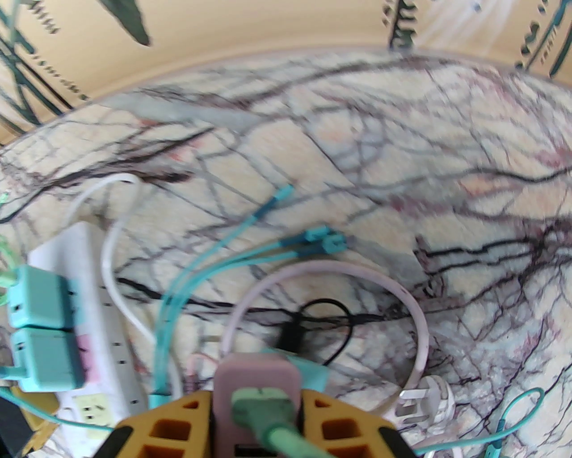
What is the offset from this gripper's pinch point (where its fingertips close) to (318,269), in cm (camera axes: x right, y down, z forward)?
(3.6, -2.5, 9.4)

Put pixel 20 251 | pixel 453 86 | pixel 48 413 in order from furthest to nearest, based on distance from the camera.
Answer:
pixel 20 251 > pixel 453 86 > pixel 48 413

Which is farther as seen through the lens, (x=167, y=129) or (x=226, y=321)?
(x=167, y=129)

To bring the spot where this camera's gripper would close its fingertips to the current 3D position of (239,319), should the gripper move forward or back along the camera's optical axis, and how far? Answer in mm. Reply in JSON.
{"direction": "forward", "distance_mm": 94}

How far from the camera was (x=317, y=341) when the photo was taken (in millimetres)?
171

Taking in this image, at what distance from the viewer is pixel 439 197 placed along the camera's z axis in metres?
0.181

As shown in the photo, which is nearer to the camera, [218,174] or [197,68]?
[218,174]

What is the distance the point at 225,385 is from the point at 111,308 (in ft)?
0.497

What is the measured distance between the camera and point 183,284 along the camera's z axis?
0.198m

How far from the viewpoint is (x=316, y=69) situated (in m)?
0.237

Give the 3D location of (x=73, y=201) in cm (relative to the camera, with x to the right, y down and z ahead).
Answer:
(-17.7, -2.9, 24.6)

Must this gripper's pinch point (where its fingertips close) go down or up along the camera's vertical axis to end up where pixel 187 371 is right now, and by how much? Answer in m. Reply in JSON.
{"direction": "down", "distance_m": 0.043}

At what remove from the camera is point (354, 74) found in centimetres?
22.8

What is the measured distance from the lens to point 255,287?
0.619ft

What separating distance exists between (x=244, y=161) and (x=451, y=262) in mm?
164

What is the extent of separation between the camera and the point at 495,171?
17.6 centimetres

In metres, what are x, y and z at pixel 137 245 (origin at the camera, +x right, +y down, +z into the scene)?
(-0.091, 0.010, 0.215)

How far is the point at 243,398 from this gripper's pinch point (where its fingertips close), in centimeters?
1.8

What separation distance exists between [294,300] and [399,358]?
0.257ft

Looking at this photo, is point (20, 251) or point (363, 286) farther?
point (20, 251)

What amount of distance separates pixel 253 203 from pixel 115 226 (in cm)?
11.4

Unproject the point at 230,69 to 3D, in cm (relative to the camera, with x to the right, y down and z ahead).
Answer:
(-2.6, -15.6, 25.6)

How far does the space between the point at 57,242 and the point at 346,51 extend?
1.005 ft

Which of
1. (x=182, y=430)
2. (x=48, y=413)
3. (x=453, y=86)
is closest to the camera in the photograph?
(x=182, y=430)

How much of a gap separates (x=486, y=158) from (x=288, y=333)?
8.17 inches

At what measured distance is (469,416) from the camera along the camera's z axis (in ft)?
0.424

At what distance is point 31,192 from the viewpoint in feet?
0.885
